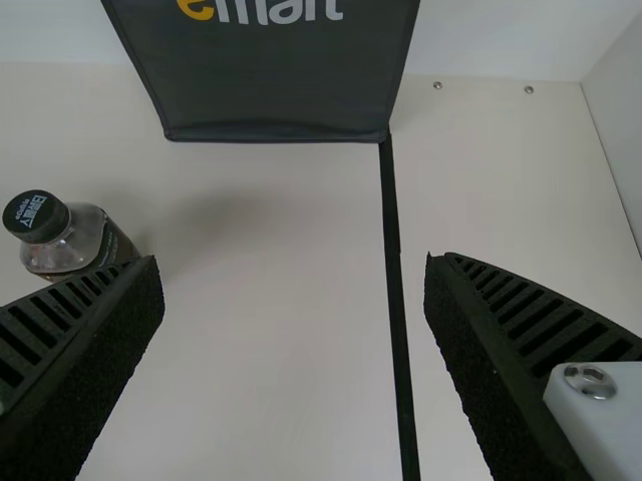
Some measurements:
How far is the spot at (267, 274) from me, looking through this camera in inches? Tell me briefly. I'd estimate 17.8 inches.
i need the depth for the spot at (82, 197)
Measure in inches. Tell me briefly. Roughly 19.0 inches.
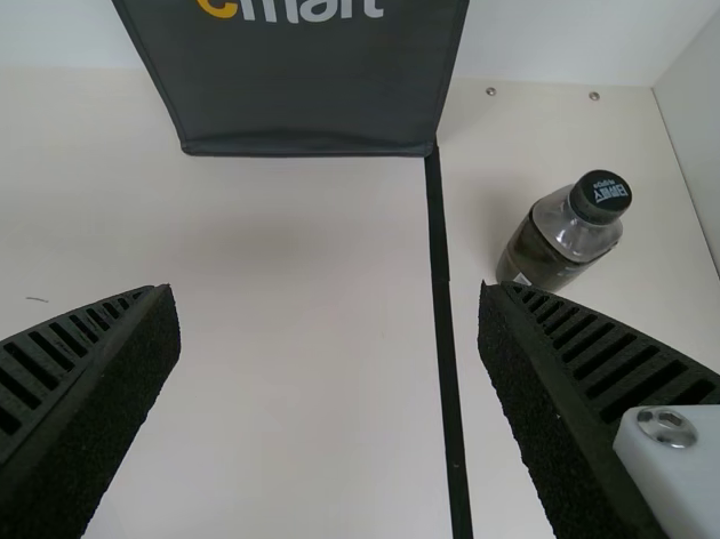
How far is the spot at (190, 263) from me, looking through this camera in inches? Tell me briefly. I'd estimate 18.4 inches.
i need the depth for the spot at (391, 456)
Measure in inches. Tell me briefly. Roughly 15.7 inches.
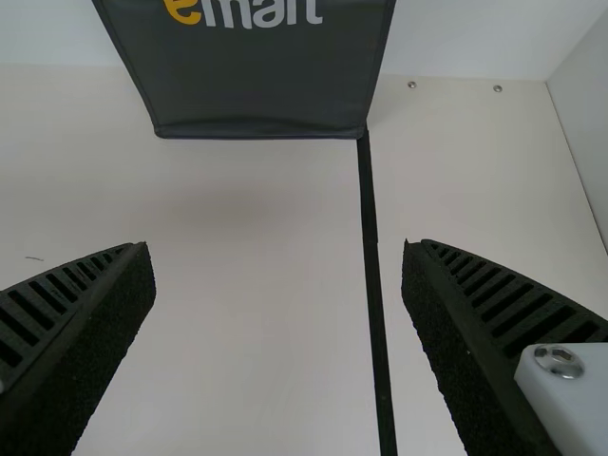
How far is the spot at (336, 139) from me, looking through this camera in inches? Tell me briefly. I'd estimate 21.2 inches.
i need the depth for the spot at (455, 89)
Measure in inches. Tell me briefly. Roughly 23.3 inches.
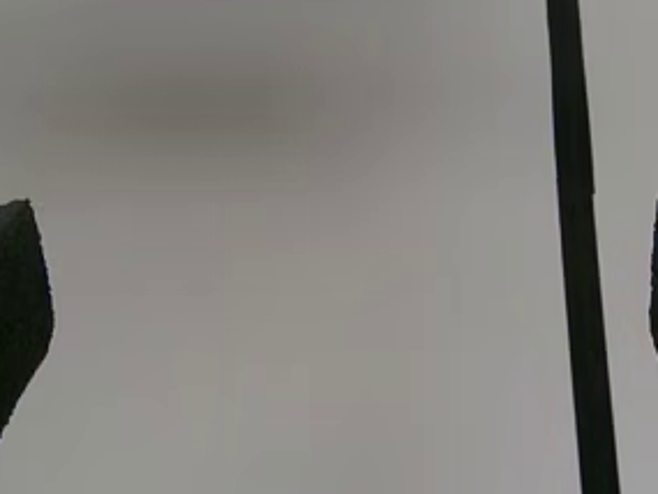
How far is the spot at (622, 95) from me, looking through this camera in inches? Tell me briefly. I'd estimate 18.8 inches.
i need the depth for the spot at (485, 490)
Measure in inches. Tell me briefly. Roughly 16.3 inches.
